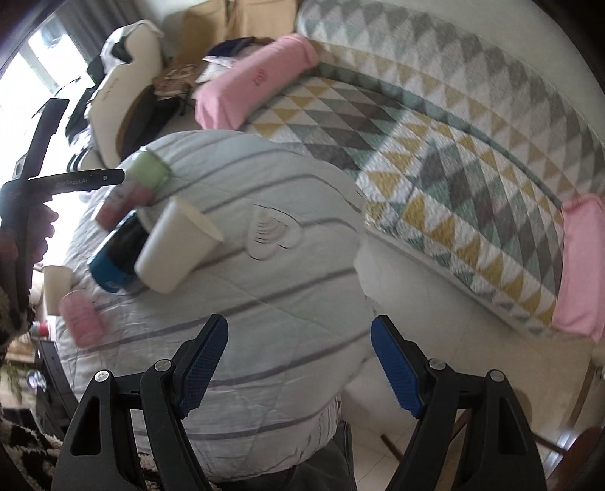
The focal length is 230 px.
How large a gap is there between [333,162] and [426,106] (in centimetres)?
53.2

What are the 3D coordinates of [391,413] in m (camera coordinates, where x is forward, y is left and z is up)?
(0.715, -0.365, -0.609)

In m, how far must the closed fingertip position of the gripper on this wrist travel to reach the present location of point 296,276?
0.100

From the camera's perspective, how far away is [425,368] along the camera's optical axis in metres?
0.073

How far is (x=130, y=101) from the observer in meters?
1.035

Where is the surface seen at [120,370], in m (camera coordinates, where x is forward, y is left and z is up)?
(0.221, 0.241, -0.152)

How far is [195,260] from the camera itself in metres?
0.219

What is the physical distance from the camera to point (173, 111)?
1.498 metres

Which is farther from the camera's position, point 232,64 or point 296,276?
point 232,64

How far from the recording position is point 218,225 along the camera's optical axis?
0.850 feet

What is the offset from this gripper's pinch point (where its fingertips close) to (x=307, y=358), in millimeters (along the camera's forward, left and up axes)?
(75, -8, -57)

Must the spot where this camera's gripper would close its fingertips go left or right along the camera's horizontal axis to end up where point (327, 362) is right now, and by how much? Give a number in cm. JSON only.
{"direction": "right", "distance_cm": 2.7}

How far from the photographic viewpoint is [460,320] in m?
0.779

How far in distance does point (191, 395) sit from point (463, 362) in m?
1.055

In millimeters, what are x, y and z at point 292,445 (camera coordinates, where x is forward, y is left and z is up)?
(189, 6, -197)

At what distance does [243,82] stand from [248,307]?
83.2cm

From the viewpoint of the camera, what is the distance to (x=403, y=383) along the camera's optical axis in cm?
7.7

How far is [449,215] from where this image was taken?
0.563m

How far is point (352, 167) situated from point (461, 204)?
36.2 cm

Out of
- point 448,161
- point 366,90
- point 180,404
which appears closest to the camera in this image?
point 180,404

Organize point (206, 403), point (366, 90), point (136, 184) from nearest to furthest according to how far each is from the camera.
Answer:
point (206, 403) < point (136, 184) < point (366, 90)

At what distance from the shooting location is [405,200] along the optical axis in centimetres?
60.8

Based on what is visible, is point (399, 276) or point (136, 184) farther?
point (399, 276)

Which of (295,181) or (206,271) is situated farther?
(295,181)

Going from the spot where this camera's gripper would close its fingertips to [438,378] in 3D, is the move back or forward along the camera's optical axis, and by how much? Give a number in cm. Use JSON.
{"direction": "back", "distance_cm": 6.3}

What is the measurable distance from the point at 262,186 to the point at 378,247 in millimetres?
757

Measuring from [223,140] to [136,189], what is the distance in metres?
0.149
